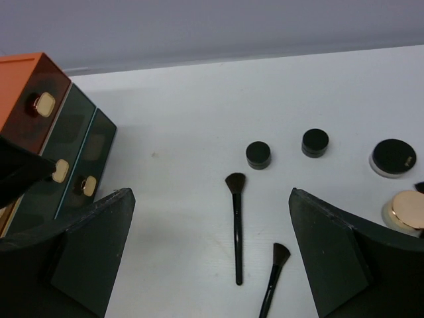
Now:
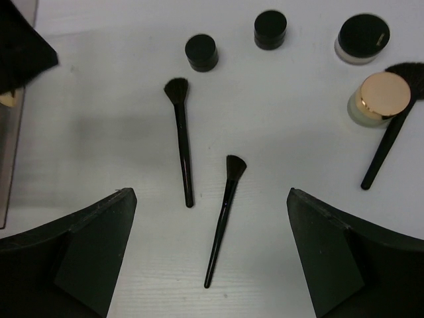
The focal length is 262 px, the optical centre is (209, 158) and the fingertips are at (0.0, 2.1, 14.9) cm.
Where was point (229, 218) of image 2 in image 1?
[272, 301]
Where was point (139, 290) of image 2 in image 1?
out of view
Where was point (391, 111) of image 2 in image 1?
[421, 225]
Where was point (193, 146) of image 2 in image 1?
[245, 231]
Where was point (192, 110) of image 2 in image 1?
[247, 199]
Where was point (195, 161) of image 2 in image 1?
[247, 244]
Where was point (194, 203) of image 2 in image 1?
[243, 281]
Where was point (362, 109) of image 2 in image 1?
[393, 218]
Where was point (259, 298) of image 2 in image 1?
out of view
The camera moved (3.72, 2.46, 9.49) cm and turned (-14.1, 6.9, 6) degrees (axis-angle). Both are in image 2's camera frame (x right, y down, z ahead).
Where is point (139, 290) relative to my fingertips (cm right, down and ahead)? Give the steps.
Match in image 1: out of view, so can't triangulate
Depth by eye ≈ 34.6 cm
Right of the camera ≈ -9.4 cm
Down from the camera ≈ 17.7 cm
Offset = (right, down, depth) - fingertips = (-9.4, 17.7, 34.6) - (0.0, 2.1, 14.9) = (-9.4, 15.6, 19.7) cm
Between the fingers? no
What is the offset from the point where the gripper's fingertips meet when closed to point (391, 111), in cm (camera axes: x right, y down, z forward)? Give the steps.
Match in image 1: (421, 225)
Lens distortion: small, but the parallax is too slight for a reliable depth
Depth by eye ≈ 29.8 cm
Right of the camera ≈ 21.0 cm
Down from the camera ≈ -5.4 cm
Offset = (right, down, depth) - fingertips = (21.0, -5.4, 29.8) - (0.0, 2.1, 14.9) = (21.0, -7.5, 14.9) cm
Between the fingers? no
